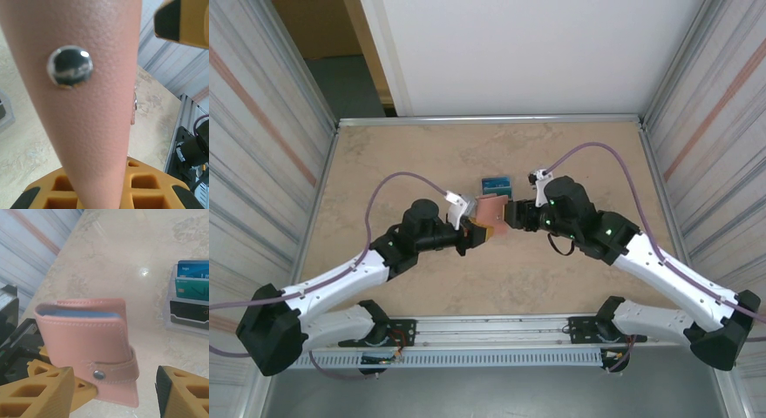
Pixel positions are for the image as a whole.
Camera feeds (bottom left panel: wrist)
Query: sideways and vertical correction to aim the gripper at the card holder @ 85,335?
[1] 2.2 cm left / 0.4 cm up
[2] 2.2 cm right / 0.4 cm up
Result: [1] 2.2 cm left / 0.4 cm up
Query: Forward distance along the gripper's pointing direction, fingertips to the card holder @ 85,335?
[1] 2.1 cm
[2] 3.1 cm
Result: [2] 3.1 cm
